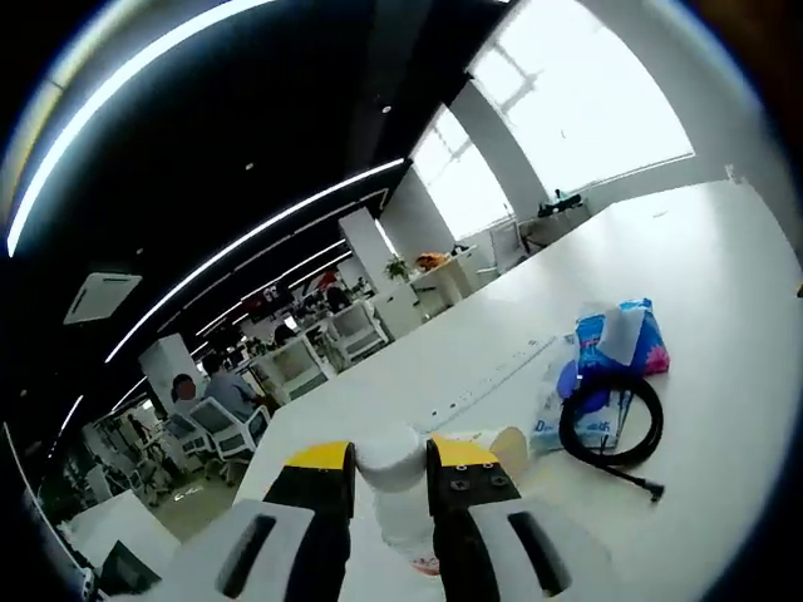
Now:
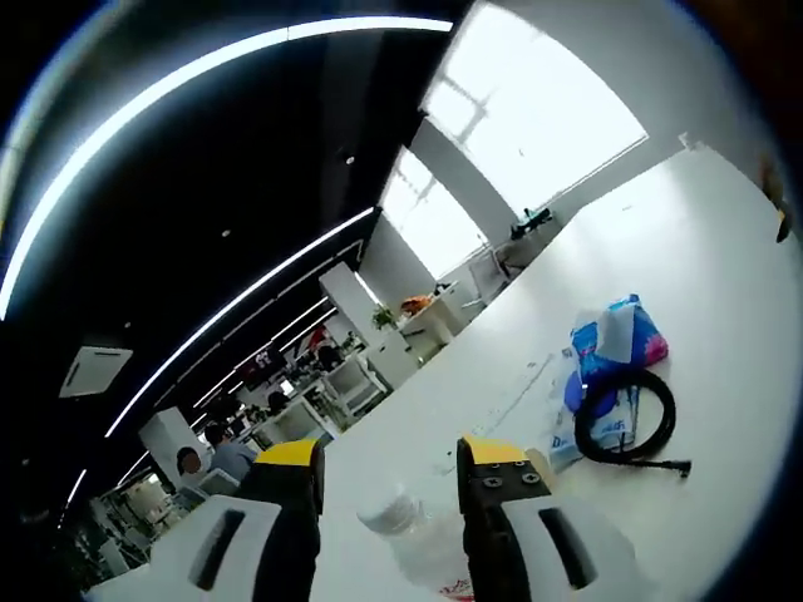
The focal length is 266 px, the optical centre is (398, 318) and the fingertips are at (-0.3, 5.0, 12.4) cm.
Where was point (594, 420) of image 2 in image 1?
[581, 414]
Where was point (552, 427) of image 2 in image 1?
[539, 409]
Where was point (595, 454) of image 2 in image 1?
[575, 450]
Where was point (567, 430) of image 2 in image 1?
[553, 417]
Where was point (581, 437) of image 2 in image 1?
[565, 427]
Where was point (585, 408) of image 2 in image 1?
[575, 399]
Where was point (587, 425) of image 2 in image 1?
[574, 418]
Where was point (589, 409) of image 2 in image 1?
[578, 401]
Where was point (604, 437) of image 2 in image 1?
[587, 434]
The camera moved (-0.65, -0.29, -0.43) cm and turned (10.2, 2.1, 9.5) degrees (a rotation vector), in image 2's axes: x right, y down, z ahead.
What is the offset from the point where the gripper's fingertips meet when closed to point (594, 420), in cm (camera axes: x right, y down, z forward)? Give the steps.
Match in image 1: (581, 414)
Lens distortion: too large to triangulate
Depth by eye ≈ 22.9 cm
Right of the camera ≈ 22.6 cm
Down from the camera ≈ 11.9 cm
Offset = (right, down, depth) − fingertips = (22.6, 11.9, 22.9) − (-0.3, 5.0, 12.4) = (22.9, 6.9, 10.5) cm
Would the fingertips close on that exact spot? no
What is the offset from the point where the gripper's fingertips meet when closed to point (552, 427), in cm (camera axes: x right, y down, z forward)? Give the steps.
Match in image 1: (539, 409)
Lens distortion: too large to triangulate
Depth by eye ≈ 26.9 cm
Right of the camera ≈ 19.1 cm
Down from the camera ≈ 13.5 cm
Offset = (right, down, depth) − fingertips = (19.1, 13.5, 26.9) − (-0.3, 5.0, 12.4) = (19.4, 8.5, 14.5) cm
Would the fingertips close on that exact spot? no
